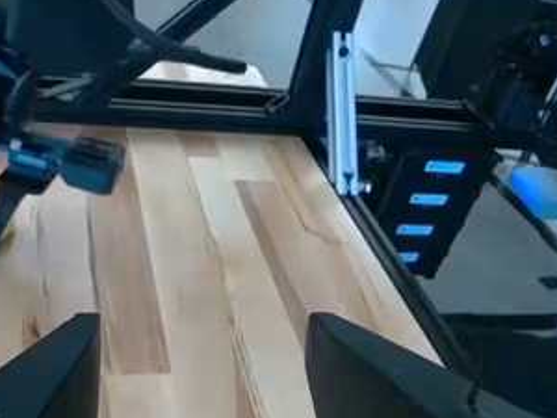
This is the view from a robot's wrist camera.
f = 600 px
Seen from the camera, which is farther off, the spot at (463,12) or the spot at (446,353)? Comparing the spot at (446,353) and the spot at (463,12), the more distant object is the spot at (463,12).
Could you tell me how far apart the spot at (272,229) and the spot at (457,264) really are? Roughly is fine. A straight line from the spot at (272,229) to the spot at (457,264) would be 1.76 meters long.
Quick one: depth of the spot at (297,179)? Roughly is fine. The spot at (297,179) appears at a camera distance of 0.58 meters.
I want the one farther from the camera, the spot at (281,6) or the spot at (333,290). Seen from the camera, of the spot at (281,6) and the spot at (333,290) the further one is the spot at (281,6).
Given 1 meter, is the spot at (272,229) nearer the camera than that? True or false? true
What distance separates the spot at (457,264) from the camera? Roughly is fine. Along the camera's viewing axis, the spot at (457,264) is 2.16 meters out.
Kindly provide the distance between the spot at (463,12) and the spot at (333,290). Roughly is fine. The distance of the spot at (463,12) from the spot at (333,290) is about 2.79 meters.
